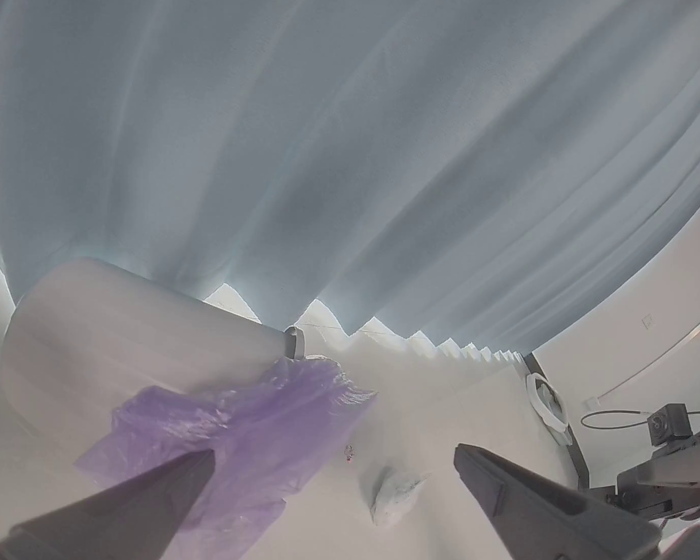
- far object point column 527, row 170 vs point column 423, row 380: Point column 423, row 380
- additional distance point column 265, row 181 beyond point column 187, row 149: 105 mm
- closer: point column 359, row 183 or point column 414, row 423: Point column 359, row 183
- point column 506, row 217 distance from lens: 488 mm
